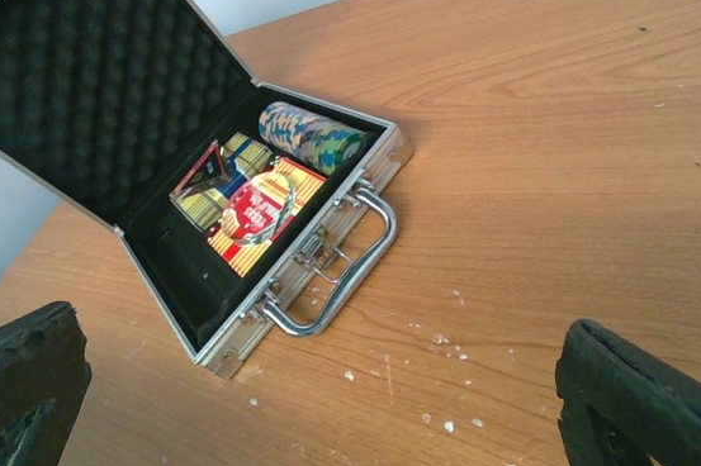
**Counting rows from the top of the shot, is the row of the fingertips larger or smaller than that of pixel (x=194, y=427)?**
Smaller

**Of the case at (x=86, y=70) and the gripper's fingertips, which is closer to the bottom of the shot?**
The gripper's fingertips

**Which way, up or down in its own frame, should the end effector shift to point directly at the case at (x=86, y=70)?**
Down

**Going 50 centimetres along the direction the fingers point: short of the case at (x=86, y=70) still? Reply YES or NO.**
NO

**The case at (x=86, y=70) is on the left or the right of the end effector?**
Left

